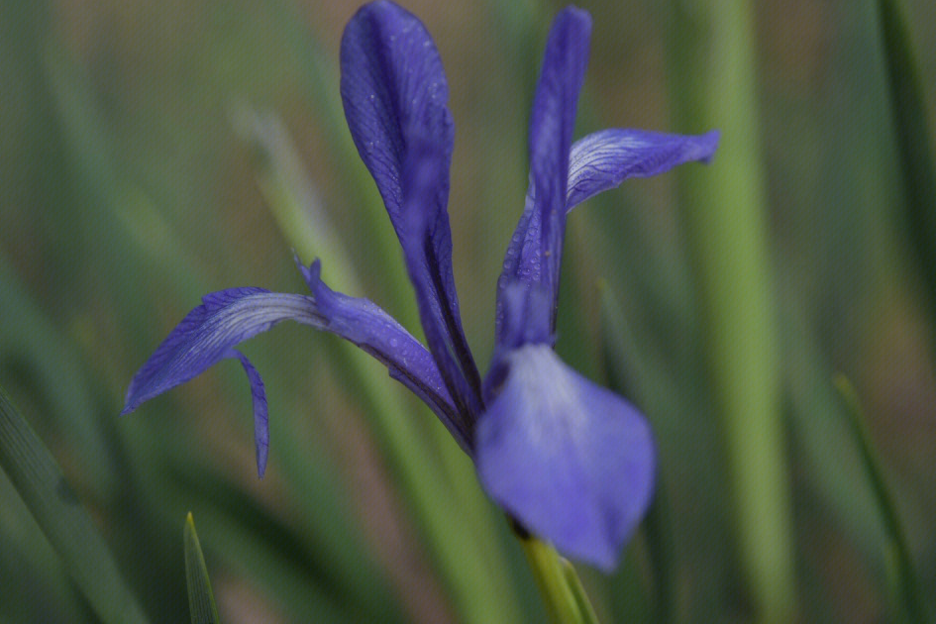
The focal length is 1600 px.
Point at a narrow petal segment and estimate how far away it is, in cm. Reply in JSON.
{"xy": [411, 166], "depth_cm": 14.3}
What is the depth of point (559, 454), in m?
0.123
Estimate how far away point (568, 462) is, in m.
0.123
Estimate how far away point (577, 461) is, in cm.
12.3
